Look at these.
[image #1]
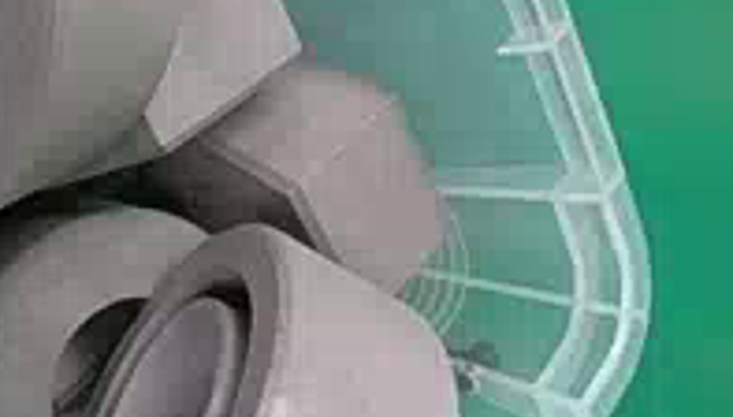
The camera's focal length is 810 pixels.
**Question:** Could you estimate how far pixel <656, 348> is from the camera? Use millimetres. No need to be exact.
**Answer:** 546

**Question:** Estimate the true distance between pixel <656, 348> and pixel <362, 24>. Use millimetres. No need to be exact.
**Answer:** 387

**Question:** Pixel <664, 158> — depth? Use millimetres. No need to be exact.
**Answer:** 539

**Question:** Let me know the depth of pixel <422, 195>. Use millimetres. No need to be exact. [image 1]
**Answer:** 238

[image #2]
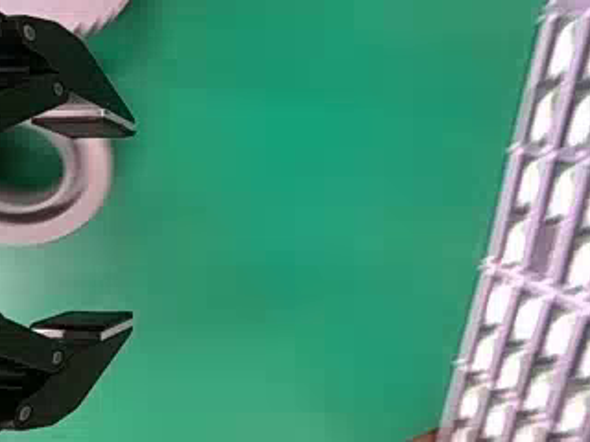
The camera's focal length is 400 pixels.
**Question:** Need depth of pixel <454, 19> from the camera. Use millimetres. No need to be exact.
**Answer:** 420

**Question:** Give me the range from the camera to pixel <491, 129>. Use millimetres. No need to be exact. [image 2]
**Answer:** 495

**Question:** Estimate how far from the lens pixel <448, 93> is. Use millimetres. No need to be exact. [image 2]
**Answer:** 446

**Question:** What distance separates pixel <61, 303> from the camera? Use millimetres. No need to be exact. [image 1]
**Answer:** 207

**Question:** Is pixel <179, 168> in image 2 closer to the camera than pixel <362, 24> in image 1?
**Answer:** no

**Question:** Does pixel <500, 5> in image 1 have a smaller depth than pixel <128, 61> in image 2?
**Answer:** yes

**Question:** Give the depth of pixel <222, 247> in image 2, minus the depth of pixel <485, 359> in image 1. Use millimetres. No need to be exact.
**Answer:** 113

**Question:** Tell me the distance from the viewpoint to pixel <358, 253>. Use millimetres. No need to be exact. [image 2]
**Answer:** 450

